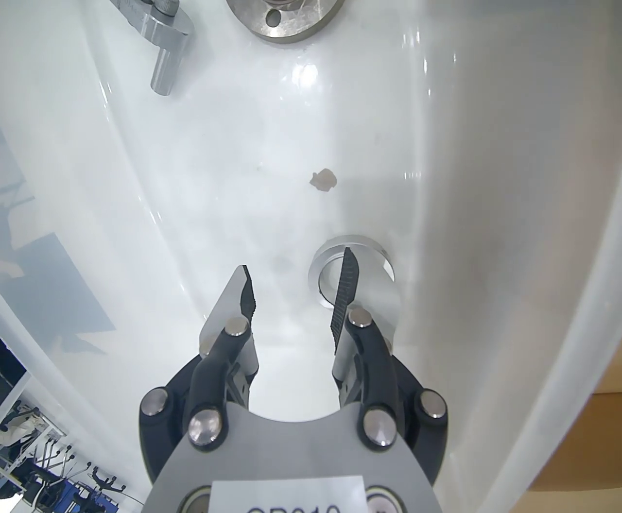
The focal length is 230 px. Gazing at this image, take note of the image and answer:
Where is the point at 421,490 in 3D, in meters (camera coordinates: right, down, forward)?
(0.025, 0.051, 0.046)

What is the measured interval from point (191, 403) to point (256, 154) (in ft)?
0.39

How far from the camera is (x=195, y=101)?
125 mm

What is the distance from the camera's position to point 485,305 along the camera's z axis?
13.8 centimetres

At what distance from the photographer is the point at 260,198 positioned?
0.470 feet

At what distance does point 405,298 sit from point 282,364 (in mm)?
123

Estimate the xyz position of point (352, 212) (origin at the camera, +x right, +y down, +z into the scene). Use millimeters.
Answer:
(28, -23, 135)

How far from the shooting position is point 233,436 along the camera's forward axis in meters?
0.06

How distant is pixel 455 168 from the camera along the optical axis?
0.11 meters

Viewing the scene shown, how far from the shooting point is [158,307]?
20.4cm

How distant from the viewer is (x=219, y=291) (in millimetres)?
183

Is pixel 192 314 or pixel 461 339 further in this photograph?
pixel 192 314

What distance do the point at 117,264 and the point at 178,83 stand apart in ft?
0.50

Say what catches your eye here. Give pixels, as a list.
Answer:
- metal ring [340, 242]
- clear bin [535, 219]

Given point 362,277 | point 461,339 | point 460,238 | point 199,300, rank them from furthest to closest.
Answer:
1. point 199,300
2. point 461,339
3. point 460,238
4. point 362,277

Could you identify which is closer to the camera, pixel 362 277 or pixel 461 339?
pixel 362 277

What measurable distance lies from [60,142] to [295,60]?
0.582 ft

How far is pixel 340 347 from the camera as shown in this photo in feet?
0.28
